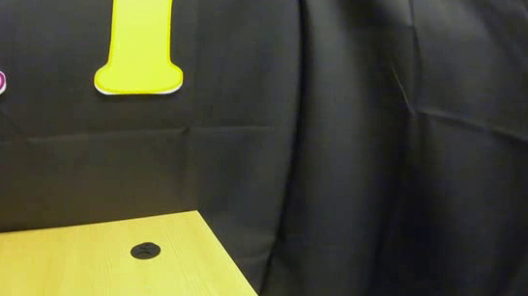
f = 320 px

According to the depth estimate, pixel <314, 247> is 73.9 cm from the camera.
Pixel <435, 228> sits 56.4 cm from the camera.
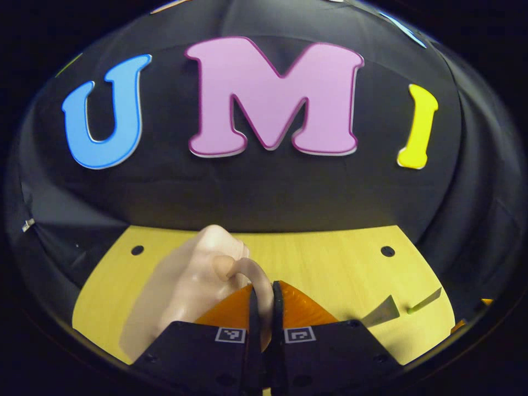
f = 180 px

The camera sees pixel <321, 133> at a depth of 30.7 cm.
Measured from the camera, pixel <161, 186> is 38.7 cm away.
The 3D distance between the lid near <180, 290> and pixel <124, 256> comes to 53.7 cm.
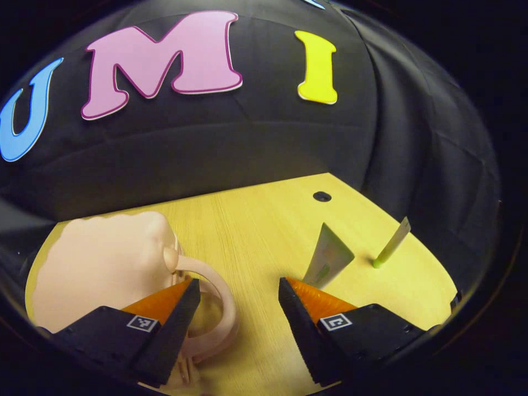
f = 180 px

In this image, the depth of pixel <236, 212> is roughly 41.3 cm.
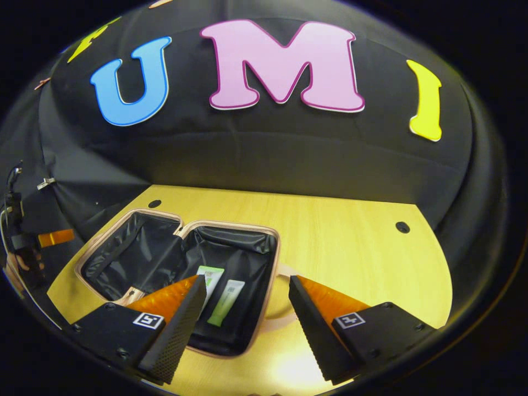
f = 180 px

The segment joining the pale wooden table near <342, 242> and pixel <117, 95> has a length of 81.4 cm.
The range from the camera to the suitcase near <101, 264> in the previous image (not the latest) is 11.3 cm.
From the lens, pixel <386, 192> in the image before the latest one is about 62.2 cm away.
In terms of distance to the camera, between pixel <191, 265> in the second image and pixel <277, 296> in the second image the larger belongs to pixel <191, 265> in the second image.
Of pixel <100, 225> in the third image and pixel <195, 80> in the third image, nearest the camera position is pixel <100, 225> in the third image.
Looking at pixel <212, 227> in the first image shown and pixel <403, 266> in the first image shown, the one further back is pixel <212, 227> in the first image shown.
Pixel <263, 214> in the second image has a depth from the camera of 46.7 cm.
